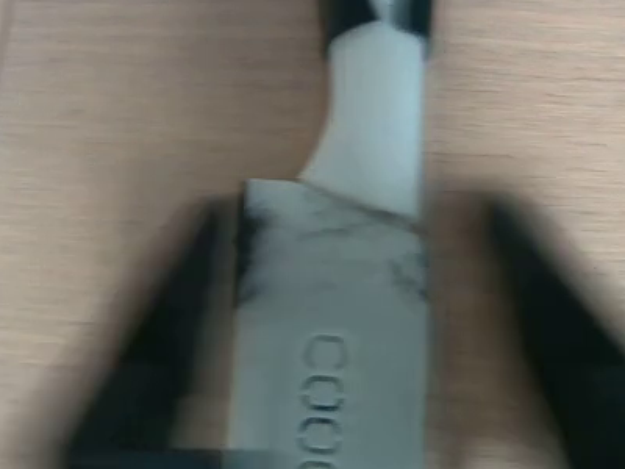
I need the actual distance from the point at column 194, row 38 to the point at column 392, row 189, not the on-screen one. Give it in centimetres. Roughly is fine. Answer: ~8 centimetres
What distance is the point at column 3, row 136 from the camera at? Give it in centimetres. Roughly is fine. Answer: Maybe 15 centimetres.
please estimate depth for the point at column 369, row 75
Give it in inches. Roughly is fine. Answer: The depth is 5 inches.
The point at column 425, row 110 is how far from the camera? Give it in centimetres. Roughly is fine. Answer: 14 centimetres from the camera.
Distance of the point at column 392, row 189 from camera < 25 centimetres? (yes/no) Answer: Yes
